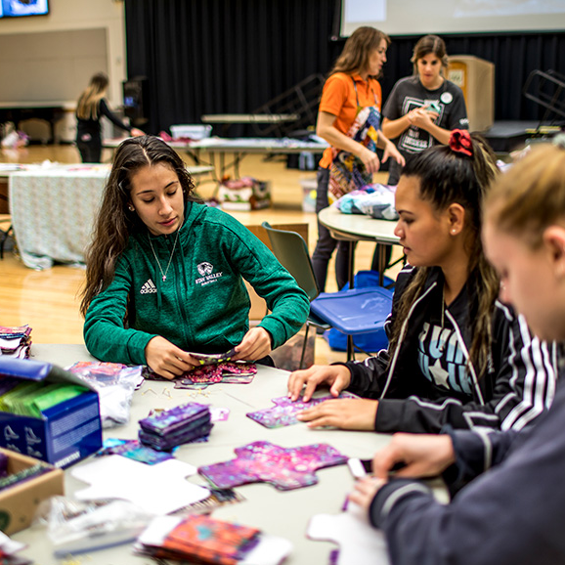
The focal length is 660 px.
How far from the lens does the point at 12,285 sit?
472 cm

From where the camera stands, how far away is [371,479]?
0.94m

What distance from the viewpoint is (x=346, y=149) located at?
357cm

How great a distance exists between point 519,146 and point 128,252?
8.24m

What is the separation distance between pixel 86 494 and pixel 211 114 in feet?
38.5

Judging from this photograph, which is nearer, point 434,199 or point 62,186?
point 434,199

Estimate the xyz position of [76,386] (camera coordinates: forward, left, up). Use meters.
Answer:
(1.14, 0.36, -0.18)

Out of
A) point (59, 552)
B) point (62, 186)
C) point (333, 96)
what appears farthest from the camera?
point (62, 186)

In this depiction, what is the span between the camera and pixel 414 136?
3.91m

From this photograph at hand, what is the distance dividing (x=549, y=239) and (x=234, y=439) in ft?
2.31

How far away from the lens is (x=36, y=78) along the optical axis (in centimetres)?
1433

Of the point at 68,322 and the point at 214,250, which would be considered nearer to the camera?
the point at 214,250

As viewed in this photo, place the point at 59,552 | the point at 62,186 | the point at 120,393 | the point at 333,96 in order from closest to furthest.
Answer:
the point at 59,552 → the point at 120,393 → the point at 333,96 → the point at 62,186

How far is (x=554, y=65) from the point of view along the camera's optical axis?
967 centimetres

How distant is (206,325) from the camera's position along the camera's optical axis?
70.5 inches

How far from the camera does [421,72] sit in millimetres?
3807

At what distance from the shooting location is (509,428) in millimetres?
1063

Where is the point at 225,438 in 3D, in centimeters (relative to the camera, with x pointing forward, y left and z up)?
(119, 10, -28)

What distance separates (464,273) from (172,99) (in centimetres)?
1174

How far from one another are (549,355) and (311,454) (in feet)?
1.39

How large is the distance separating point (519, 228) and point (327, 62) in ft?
35.8

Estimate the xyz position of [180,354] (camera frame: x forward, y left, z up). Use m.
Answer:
(1.48, 0.23, -0.16)
